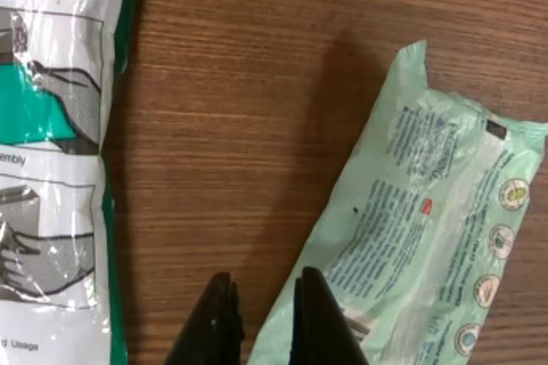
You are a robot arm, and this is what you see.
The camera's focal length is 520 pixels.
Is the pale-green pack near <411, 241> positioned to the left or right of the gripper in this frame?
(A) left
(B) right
B
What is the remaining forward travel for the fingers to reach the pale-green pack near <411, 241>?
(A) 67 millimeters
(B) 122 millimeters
A
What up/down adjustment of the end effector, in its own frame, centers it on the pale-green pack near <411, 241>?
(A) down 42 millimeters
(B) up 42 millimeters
A
